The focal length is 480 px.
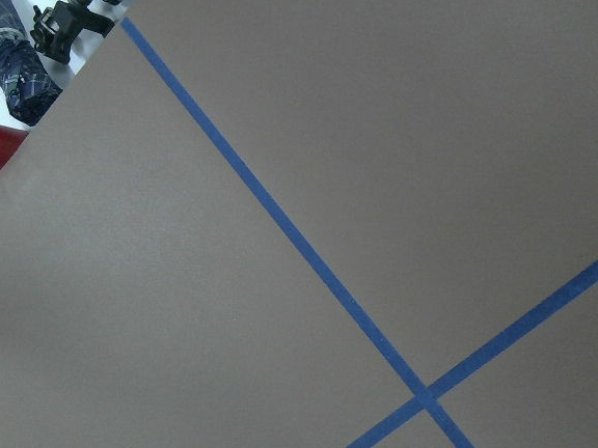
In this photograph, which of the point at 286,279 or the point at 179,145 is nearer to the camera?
the point at 286,279

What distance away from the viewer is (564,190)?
30.1cm

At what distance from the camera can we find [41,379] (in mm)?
455

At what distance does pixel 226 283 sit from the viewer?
0.39 metres

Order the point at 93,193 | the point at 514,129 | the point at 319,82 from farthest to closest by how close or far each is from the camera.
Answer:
the point at 93,193
the point at 319,82
the point at 514,129

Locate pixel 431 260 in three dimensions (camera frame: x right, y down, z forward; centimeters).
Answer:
(9.1, 2.5, 32.9)

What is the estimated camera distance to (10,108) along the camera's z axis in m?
0.53

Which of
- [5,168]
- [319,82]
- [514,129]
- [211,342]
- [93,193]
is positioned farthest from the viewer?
[5,168]

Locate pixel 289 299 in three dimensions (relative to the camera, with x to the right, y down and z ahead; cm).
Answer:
(-0.7, 5.7, 36.6)

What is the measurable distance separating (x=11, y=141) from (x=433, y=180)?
1.567ft

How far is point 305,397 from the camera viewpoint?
360 millimetres

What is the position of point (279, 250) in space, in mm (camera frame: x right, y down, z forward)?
(-15, 20, 370)

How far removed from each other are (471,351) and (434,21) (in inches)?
8.86

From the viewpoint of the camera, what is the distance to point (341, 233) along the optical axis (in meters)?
0.35

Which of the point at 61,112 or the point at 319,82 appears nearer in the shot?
the point at 319,82

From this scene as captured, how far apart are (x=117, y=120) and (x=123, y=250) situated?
0.11 metres

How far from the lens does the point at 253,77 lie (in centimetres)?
38.0

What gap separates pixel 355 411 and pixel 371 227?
13.3 centimetres

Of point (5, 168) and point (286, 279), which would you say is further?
point (5, 168)

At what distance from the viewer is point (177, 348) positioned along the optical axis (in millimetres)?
401

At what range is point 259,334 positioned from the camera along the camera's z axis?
1.230 ft

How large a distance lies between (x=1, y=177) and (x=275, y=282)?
1.006 ft

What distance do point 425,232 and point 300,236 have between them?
0.301ft
